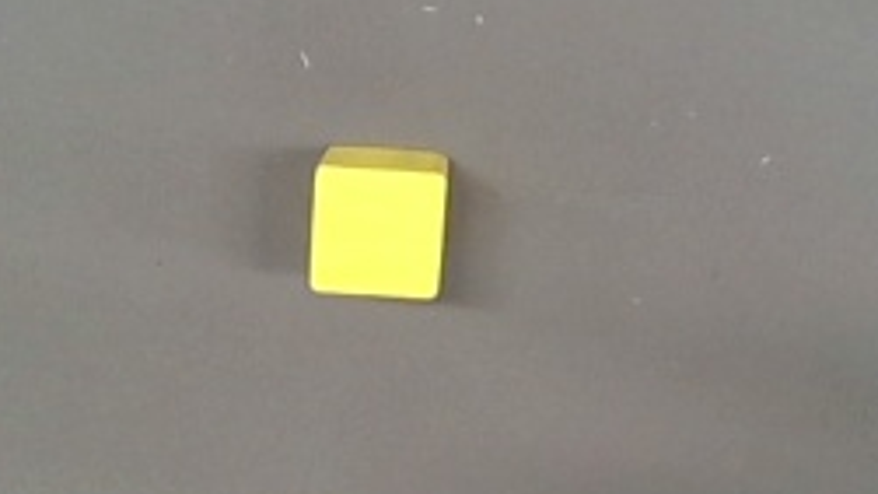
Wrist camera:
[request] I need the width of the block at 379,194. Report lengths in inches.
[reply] 1.9 inches
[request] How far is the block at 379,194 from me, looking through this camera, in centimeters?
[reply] 51.4 centimeters
